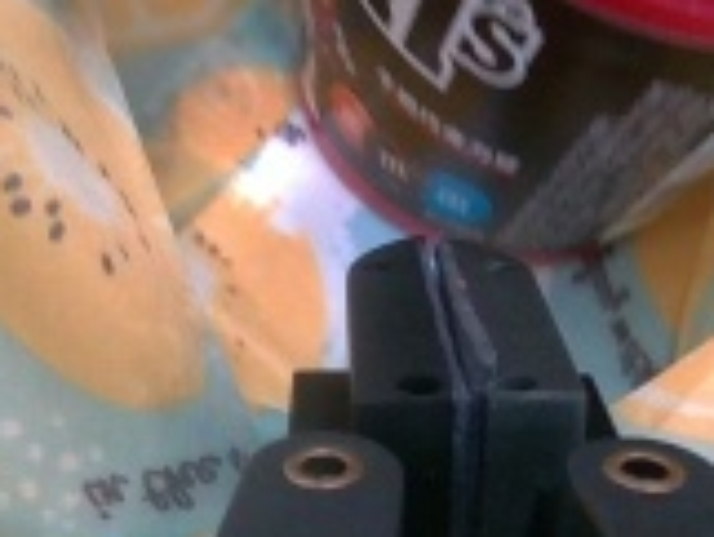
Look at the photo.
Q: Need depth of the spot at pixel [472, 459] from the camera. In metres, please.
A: ~0.082 m
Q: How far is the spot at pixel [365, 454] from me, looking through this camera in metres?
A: ~0.077 m
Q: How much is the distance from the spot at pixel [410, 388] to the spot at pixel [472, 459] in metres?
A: ~0.008 m
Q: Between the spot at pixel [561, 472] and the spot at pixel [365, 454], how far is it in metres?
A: ~0.016 m
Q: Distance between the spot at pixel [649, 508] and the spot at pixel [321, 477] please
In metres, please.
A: ~0.026 m
